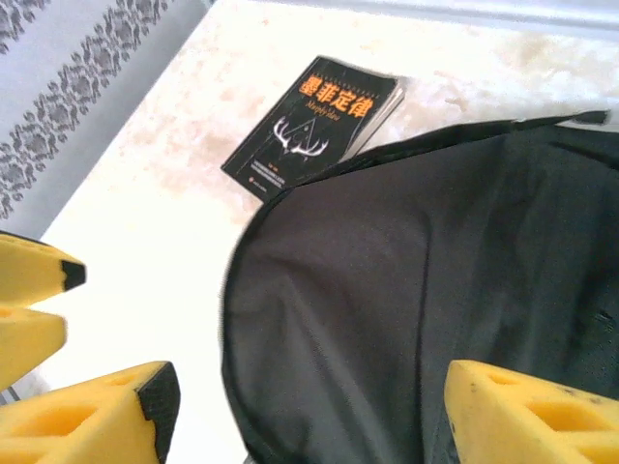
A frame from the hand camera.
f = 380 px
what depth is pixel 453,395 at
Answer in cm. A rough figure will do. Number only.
9
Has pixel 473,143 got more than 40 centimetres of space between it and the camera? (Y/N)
N
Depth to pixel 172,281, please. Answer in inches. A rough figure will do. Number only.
19
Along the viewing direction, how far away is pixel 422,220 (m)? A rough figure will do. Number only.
0.29
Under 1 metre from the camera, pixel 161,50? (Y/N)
Y
